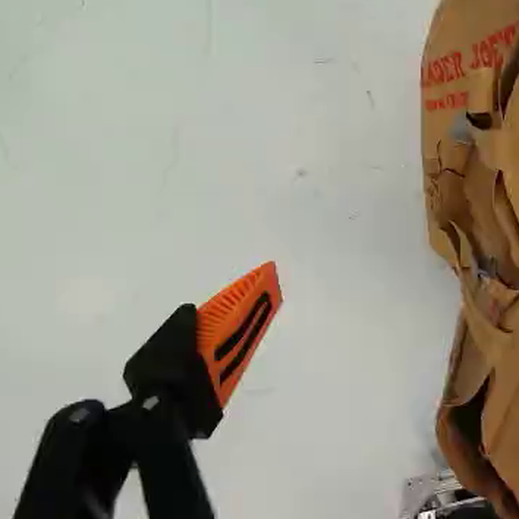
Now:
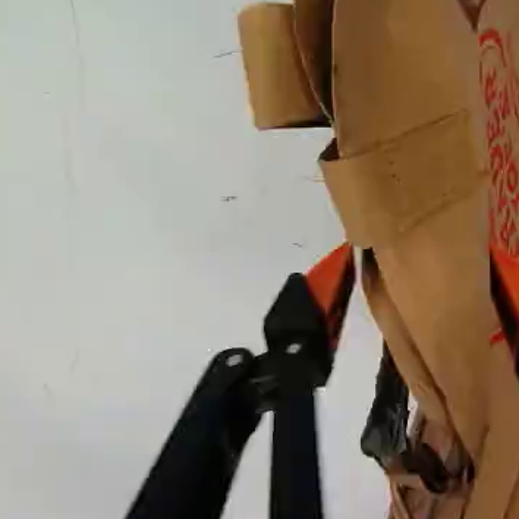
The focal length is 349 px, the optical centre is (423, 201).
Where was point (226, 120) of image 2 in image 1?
[315, 113]
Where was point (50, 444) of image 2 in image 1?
[90, 375]
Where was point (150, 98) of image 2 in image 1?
[258, 88]
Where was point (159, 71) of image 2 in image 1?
[270, 68]
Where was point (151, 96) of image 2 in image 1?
[260, 86]
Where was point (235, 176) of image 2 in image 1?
[312, 157]
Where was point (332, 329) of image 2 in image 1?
on the gripper
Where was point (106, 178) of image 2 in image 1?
[207, 145]
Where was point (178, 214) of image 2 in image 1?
[259, 182]
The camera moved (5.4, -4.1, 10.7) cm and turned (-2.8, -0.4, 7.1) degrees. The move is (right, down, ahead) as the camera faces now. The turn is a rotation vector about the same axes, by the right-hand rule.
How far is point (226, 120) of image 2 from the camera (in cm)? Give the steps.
Same point in image 1: (315, 113)
Lens distortion: small
Corrected for the turn = (315, 113) rotated by (2.8, 0.4, -7.1) degrees = (305, 109)
Disparity in x = 305 - 226 = 79 px
Pixels from centre = 305 - 423 = -118 px
Depth = (focal length * move right - pixels from centre * move ahead) / disparity = (349 * 5.4 - (-118) * 10.7) / 79 = (1884.6 - (-1262.6)) / 79 = 3147.2 / 79 = 39.8 cm
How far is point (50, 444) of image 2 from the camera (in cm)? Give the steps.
Same point in image 1: (90, 375)
Lens distortion: too large to triangulate
Depth by eye ≈ 58.7 cm
